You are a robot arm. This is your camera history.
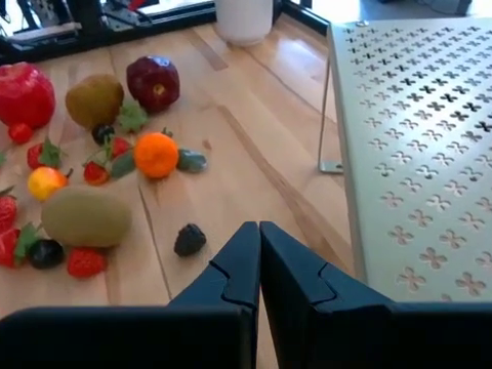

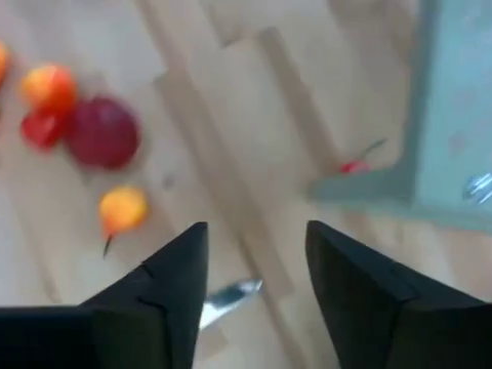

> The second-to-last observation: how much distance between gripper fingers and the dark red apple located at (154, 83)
33.5 centimeters
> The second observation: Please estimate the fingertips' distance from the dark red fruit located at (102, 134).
13.3 centimeters
